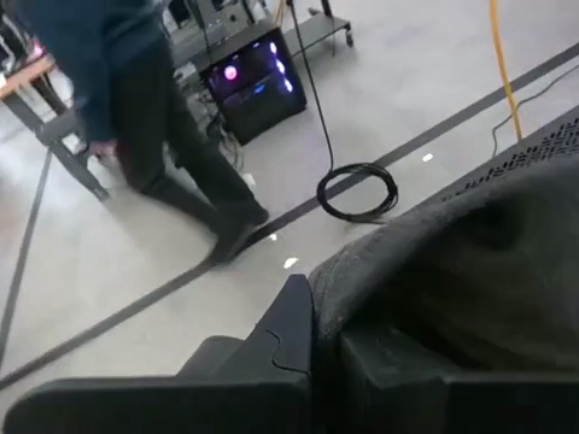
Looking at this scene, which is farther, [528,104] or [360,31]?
[360,31]

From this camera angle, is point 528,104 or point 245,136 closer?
point 528,104

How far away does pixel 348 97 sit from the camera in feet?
7.402

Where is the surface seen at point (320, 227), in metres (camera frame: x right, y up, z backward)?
(0.126, -0.043, -1.642)

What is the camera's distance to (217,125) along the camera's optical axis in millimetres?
2414

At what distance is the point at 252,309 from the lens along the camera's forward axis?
4.871 ft

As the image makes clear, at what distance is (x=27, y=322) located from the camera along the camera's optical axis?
1.961 m

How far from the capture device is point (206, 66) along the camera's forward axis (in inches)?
79.76

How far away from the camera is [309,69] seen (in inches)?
102.57

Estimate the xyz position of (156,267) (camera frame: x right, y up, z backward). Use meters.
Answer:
(-0.654, -0.245, -1.879)

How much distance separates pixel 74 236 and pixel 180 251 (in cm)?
95.4

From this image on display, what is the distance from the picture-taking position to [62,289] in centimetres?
204.2

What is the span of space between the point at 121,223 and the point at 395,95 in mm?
1710

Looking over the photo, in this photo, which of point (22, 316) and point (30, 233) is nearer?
point (22, 316)

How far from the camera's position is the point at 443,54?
2.180 metres

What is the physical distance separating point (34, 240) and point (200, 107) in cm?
143.9

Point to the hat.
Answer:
(507, 288)

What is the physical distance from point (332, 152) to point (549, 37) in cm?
116.6
